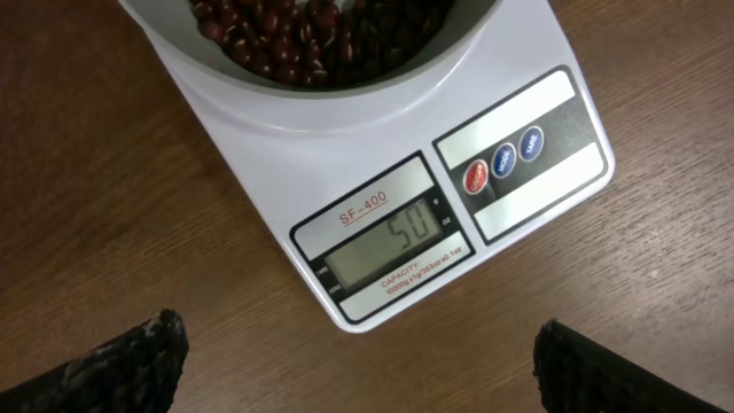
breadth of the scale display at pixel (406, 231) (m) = 0.02
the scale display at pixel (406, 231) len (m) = 0.05
